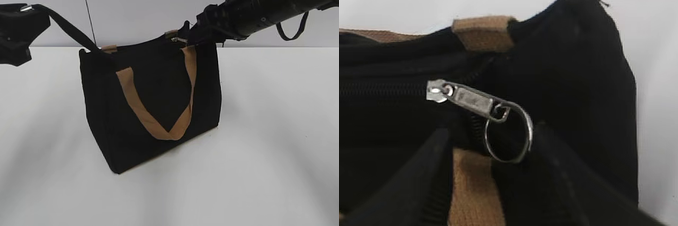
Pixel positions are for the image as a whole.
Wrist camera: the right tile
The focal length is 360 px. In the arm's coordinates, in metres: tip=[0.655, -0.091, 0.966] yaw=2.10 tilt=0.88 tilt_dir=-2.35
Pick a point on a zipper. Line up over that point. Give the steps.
Zipper: pixel (347, 86)
Spot straight below the gripper: (498, 161)
Gap right in the picture ~ -0.056 m
Gap up in the picture ~ 0.031 m
Picture right, in the arm's axes = (cos(yaw), sin(yaw)) = (cos(2.10), sin(2.10)) = (-0.505, 0.863)
Picture up, in the arm's axes = (-sin(yaw), cos(yaw)) = (-0.863, -0.505)
Move = gap right * picture right + gap up * picture up = -0.056 * (-0.505, 0.863) + 0.031 * (-0.863, -0.505) = (0.002, -0.064) m
Goal = tip + move = (0.655, -0.091) + (0.002, -0.064) = (0.657, -0.155) m
Distance to move = sqrt(0.002**2 + (-0.064)**2) = 0.064 m
Lined up before moving (within 0.02 m)? 0.064 >= 0.02, so no
